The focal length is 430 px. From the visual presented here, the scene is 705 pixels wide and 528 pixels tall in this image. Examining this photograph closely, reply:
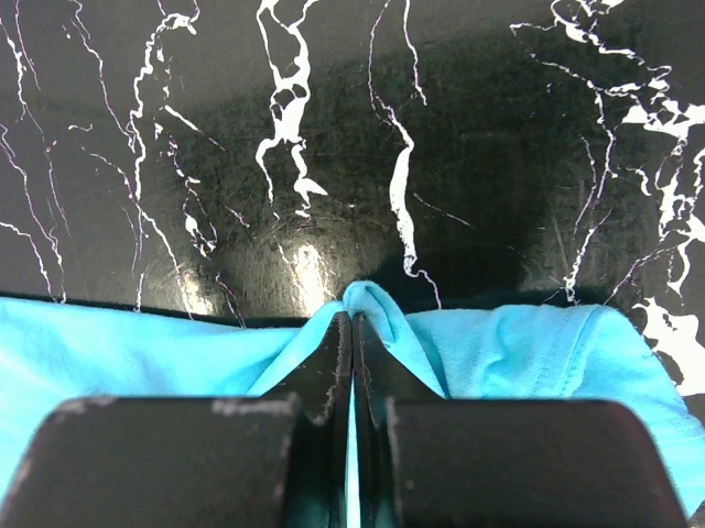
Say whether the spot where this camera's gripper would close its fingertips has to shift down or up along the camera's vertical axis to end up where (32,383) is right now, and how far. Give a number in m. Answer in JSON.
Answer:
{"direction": "down", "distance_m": 0.039}

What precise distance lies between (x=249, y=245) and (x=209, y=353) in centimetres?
5.1

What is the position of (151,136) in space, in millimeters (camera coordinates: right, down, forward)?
(-88, -56, 183)

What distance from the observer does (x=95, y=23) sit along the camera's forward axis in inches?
7.02

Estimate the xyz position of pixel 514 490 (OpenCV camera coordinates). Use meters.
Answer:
(0.011, 0.016, 0.030)

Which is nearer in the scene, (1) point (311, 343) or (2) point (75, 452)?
(2) point (75, 452)

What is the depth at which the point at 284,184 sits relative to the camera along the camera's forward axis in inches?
6.81

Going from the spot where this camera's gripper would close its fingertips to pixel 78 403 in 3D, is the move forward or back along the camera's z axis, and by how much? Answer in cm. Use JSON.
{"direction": "back", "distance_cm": 11.4}

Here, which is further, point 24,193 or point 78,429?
point 24,193

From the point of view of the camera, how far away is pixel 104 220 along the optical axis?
0.199 meters

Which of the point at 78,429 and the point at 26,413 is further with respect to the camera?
the point at 26,413

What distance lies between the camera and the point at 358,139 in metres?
0.162

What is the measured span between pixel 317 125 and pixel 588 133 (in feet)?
0.313

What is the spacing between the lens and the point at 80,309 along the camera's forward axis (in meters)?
0.208

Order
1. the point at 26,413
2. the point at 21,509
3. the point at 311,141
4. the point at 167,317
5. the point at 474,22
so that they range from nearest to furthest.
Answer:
the point at 21,509, the point at 474,22, the point at 311,141, the point at 167,317, the point at 26,413

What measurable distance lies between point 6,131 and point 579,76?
24.7 cm

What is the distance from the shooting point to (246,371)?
0.614 ft

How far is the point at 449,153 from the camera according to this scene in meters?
0.155

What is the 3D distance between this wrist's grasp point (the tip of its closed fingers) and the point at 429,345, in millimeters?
31

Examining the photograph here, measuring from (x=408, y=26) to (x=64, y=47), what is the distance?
149 mm

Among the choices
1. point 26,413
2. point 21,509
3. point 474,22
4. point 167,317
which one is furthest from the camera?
point 26,413

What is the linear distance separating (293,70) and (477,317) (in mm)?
115

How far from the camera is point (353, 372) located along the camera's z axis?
10.0 centimetres

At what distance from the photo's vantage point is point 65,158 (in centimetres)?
19.6

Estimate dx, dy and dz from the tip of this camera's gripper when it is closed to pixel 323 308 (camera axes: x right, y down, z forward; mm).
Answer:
(-11, -4, 20)

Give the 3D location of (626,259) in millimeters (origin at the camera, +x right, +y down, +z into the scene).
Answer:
(93, -3, 148)

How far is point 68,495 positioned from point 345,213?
0.145 meters
